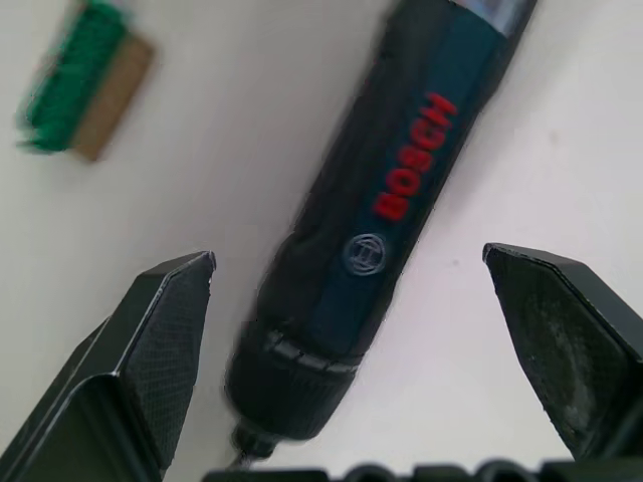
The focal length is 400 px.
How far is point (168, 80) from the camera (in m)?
0.13
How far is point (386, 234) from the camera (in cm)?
11.0
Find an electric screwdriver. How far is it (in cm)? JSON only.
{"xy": [445, 52], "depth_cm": 10.4}
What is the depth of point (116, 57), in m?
0.12
